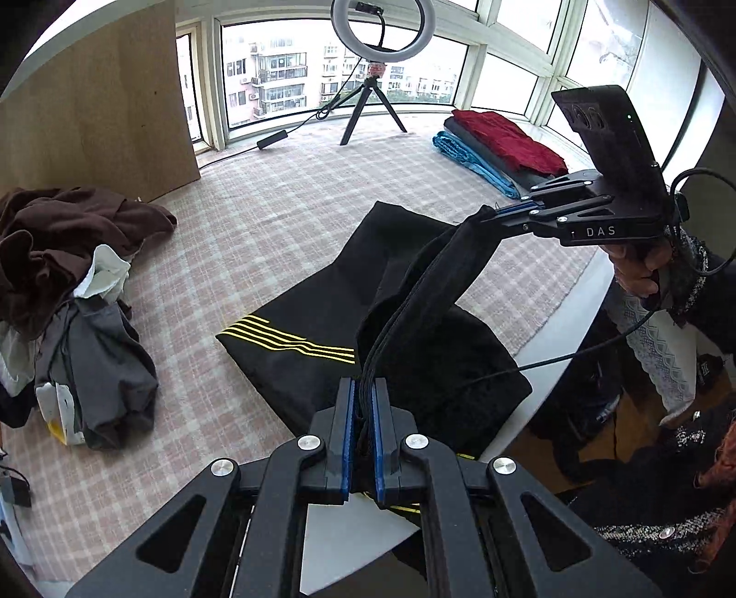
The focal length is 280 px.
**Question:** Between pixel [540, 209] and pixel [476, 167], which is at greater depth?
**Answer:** pixel [476, 167]

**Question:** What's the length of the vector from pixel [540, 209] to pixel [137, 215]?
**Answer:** 442 millimeters

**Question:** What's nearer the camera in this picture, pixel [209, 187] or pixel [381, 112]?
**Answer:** pixel [209, 187]

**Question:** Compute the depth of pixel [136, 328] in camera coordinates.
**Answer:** 253 millimeters

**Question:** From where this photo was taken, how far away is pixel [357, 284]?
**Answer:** 285 millimeters

